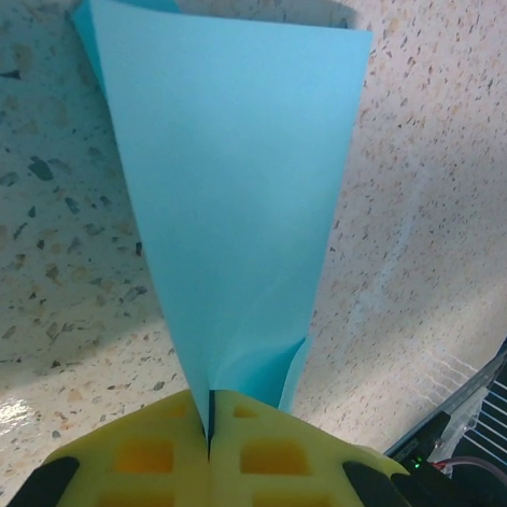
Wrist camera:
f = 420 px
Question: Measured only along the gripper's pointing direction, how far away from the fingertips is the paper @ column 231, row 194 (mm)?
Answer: 35 mm or so.

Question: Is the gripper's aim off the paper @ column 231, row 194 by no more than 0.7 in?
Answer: Nope.

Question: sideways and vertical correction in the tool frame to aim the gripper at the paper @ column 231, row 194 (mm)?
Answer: It's 5 mm to the right and 39 mm up.

